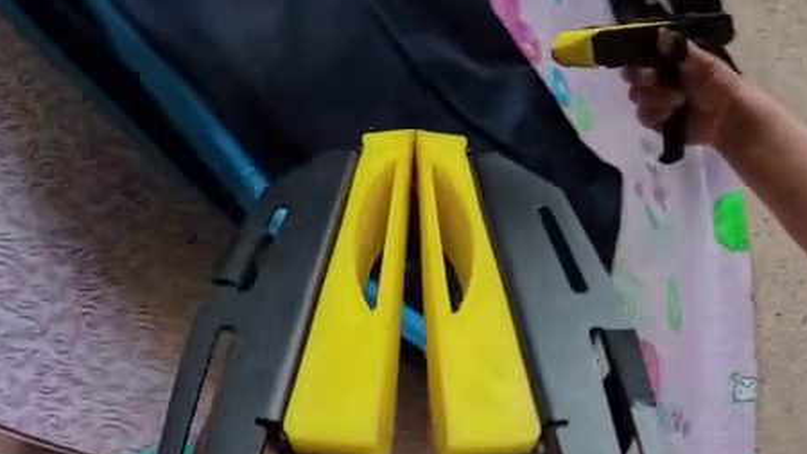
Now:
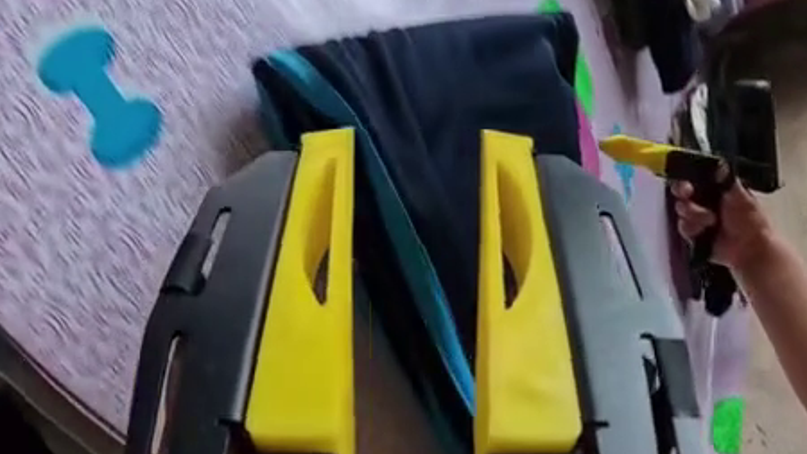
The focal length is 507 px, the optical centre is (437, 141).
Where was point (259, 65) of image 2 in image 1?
out of view
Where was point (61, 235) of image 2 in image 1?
out of view
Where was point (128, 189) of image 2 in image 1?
out of view
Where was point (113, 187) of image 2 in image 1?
out of view
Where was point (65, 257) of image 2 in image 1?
out of view
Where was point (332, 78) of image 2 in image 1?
out of view
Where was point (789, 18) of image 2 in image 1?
out of view
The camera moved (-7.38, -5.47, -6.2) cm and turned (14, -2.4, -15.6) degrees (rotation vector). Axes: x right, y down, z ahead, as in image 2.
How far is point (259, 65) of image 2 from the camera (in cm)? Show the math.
In image 1: out of view, so can't triangulate
Estimated depth ≈ 22.7 cm
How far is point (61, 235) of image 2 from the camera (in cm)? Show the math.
In image 1: out of view, so can't triangulate
Estimated depth ≈ 16.1 cm
